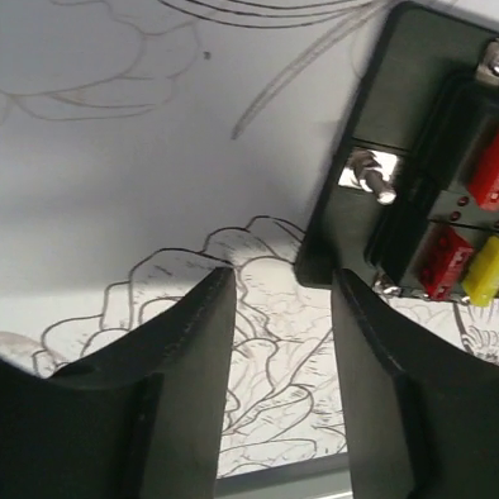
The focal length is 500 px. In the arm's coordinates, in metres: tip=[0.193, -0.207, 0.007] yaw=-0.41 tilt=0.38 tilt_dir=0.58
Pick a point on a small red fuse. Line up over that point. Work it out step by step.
Small red fuse: at (451, 252)
Spot straight below the gripper: (263, 267)
Gap right in the picture ~ 0.046 m
Gap up in the picture ~ 0.018 m
Picture right, in the arm's axes = (cos(yaw), sin(yaw)) = (cos(-0.41), sin(-0.41)) = (0.917, -0.399)
Picture up, in the arm's axes = (-sin(yaw), cos(yaw)) = (0.399, 0.917)
Move = gap right * picture right + gap up * picture up = 0.046 * (0.917, -0.399) + 0.018 * (0.399, 0.917) = (0.049, -0.002) m
New position = tip + move = (0.193, -0.207) + (0.049, -0.002) = (0.242, -0.209) m
Length of the move = sqrt(0.049**2 + (-0.002)**2) = 0.049 m
Lined up already (within 0.02 m)? 0.049 >= 0.02, so no
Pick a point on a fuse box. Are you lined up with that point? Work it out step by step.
Fuse box: at (476, 151)
Spot straight below the gripper: (263, 267)
Gap right in the picture ~ 0.051 m
Gap up in the picture ~ 0.044 m
Picture right, in the arm's axes = (cos(yaw), sin(yaw)) = (cos(-0.41), sin(-0.41)) = (0.917, -0.399)
Picture up, in the arm's axes = (-sin(yaw), cos(yaw)) = (0.399, 0.917)
Move = gap right * picture right + gap up * picture up = 0.051 * (0.917, -0.399) + 0.044 * (0.399, 0.917) = (0.064, 0.020) m
New position = tip + move = (0.193, -0.207) + (0.064, 0.020) = (0.257, -0.187) m
Length of the move = sqrt(0.064**2 + 0.020**2) = 0.067 m
Lined up (within 0.02 m)? 0.067 >= 0.02, so no
